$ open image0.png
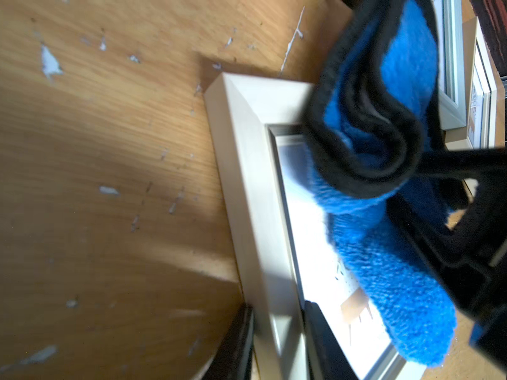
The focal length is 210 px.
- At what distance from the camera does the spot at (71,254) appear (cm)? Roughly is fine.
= 7
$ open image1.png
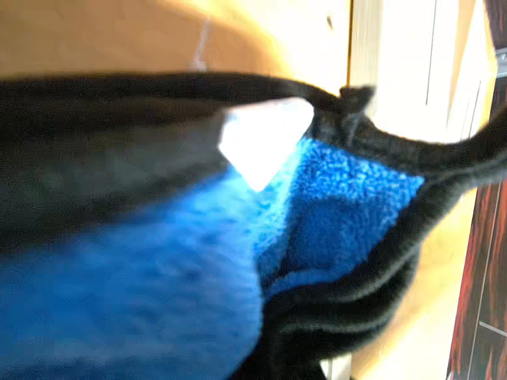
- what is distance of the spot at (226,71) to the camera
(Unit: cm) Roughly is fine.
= 8
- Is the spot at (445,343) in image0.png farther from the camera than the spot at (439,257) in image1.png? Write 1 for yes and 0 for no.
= 0
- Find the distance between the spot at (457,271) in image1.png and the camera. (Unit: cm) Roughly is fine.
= 44
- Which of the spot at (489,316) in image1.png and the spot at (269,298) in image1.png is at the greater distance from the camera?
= spot at (489,316) in image1.png
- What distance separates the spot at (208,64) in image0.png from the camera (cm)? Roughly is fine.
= 9
